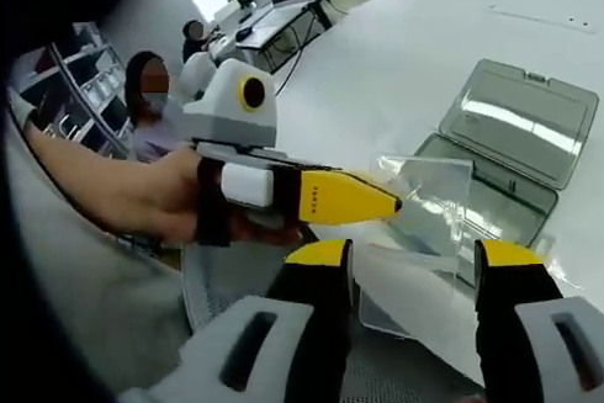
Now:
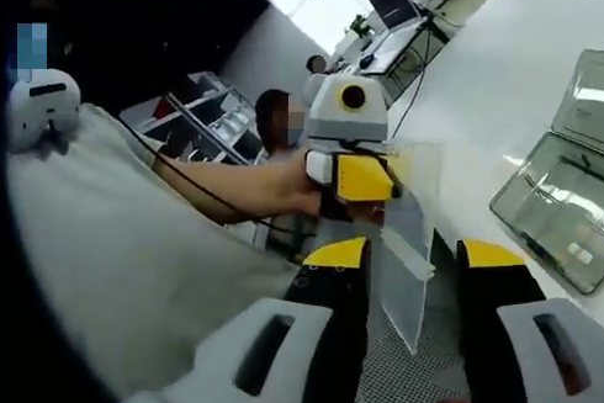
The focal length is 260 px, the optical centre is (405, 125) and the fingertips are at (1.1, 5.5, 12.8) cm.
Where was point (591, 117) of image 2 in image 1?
[480, 125]
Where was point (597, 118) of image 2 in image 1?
[487, 127]
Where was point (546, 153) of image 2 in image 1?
[430, 154]
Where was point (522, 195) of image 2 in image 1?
[402, 193]
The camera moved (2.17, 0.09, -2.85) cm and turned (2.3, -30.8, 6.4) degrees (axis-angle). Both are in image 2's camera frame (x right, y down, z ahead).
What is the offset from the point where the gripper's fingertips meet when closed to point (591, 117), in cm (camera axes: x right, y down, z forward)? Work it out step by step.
In image 1: (480, 125)
Lens distortion: too large to triangulate
Estimated depth ≈ 24.4 cm
Right of the camera ≈ 21.3 cm
Down from the camera ≈ -0.9 cm
From the fingertips = (right, down, depth) - fingertips = (21.3, -0.9, 24.4) - (1.1, 5.5, 12.8) = (20.2, -6.4, 11.6) cm
Between the fingers? no
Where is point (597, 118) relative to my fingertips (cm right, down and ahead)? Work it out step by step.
In image 1: (487, 127)
Lens distortion: too large to triangulate
Estimated depth ≈ 23.6 cm
Right of the camera ≈ 21.6 cm
Down from the camera ≈ -0.7 cm
From the fingertips = (right, down, depth) - fingertips = (21.6, -0.7, 23.6) - (1.1, 5.5, 12.8) = (20.5, -6.2, 10.8) cm
Between the fingers? no
